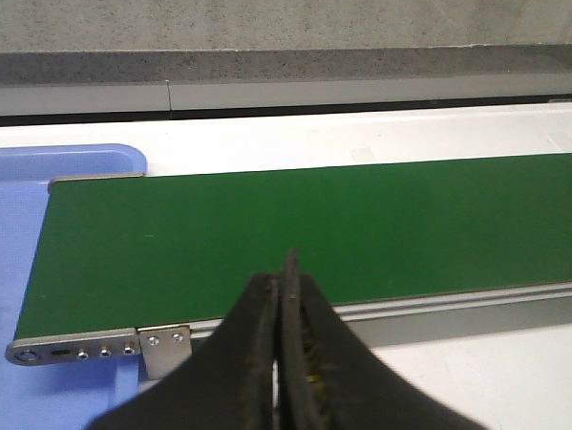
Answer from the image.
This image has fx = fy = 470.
[INFO] the blue tray at column 13, row 275 vs the point at column 244, row 331 farther: the blue tray at column 13, row 275
[INFO] the point at column 541, row 243 vs the point at column 241, row 370 farther: the point at column 541, row 243
[INFO] the point at column 201, row 228 vs the point at column 304, row 156 farther: the point at column 304, row 156
[INFO] the green conveyor belt at column 309, row 227 to the blue tray at column 13, row 275 dist: 26 centimetres
[INFO] distance the point at column 304, row 156 to the point at column 360, row 271: 22 centimetres
[INFO] sensor-to-point at column 360, row 271 distance: 37 centimetres
